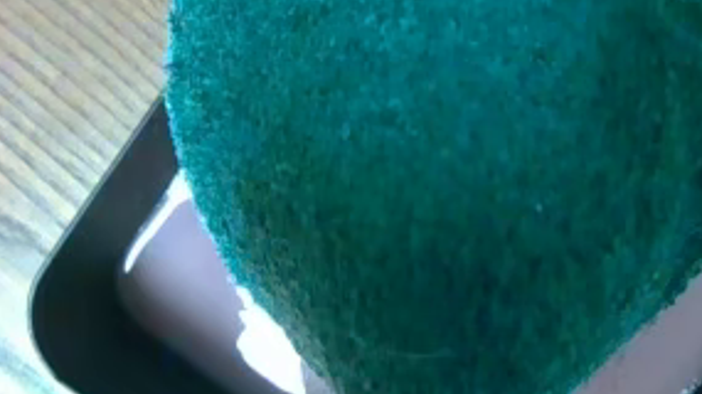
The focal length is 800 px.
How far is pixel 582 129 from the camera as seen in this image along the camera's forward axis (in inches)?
2.62

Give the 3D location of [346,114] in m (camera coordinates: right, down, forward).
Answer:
(0.000, -0.007, 0.070)

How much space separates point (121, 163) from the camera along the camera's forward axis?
0.225m

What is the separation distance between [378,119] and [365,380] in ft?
0.077

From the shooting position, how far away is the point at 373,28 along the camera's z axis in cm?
6.9

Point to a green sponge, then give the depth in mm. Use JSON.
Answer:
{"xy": [479, 168], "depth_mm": 68}

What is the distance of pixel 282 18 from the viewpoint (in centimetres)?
7.2

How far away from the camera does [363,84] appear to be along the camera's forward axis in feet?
0.229

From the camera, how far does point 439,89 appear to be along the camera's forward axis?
0.068 meters

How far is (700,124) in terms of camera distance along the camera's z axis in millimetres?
67

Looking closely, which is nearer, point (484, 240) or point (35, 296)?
point (484, 240)

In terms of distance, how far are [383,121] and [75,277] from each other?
0.197 meters

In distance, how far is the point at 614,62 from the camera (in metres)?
0.066

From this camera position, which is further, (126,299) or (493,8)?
(126,299)

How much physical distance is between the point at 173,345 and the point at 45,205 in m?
0.063

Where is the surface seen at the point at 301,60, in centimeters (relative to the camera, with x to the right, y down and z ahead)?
(-0.4, -1.2, 7.2)

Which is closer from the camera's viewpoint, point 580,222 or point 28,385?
point 580,222
